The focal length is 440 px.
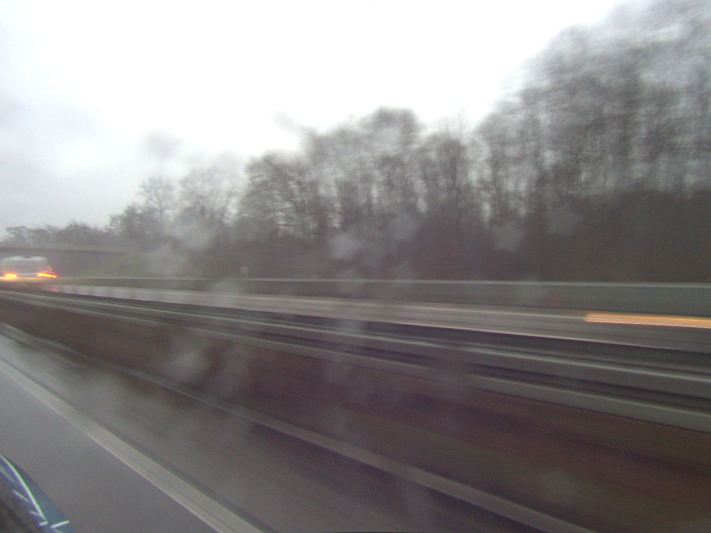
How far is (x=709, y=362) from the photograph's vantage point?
2.89 metres

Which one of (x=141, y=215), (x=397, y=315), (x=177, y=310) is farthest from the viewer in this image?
(x=177, y=310)

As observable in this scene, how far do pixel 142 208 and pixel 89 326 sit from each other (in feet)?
29.6

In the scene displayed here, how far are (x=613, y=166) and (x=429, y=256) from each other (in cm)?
3771

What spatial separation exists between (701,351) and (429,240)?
7.28ft

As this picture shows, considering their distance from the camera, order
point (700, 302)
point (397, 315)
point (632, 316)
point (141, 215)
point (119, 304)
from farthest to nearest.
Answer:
1. point (119, 304)
2. point (397, 315)
3. point (141, 215)
4. point (632, 316)
5. point (700, 302)

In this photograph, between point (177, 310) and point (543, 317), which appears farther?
point (177, 310)

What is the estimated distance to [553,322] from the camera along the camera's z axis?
3.32m

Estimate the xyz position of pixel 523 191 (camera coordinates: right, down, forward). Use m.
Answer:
(13.74, -5.94, 35.57)

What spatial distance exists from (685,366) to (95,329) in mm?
11452

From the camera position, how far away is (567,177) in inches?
1278

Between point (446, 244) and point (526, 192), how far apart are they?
116 ft

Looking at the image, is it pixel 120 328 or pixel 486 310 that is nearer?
pixel 486 310

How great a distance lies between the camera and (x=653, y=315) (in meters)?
2.81

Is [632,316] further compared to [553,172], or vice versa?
[553,172]

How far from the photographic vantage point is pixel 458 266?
380cm

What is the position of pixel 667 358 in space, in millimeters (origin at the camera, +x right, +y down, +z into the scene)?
(2251, 642, 3094)

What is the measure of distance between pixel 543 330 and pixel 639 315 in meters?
0.70

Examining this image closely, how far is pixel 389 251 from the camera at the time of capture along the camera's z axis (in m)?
4.34

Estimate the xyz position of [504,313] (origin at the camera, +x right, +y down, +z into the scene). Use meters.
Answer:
(1.21, 0.37, 3.52)

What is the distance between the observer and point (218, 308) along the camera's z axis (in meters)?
7.79

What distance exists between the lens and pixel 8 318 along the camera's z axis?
13189mm

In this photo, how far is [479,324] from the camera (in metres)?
3.69
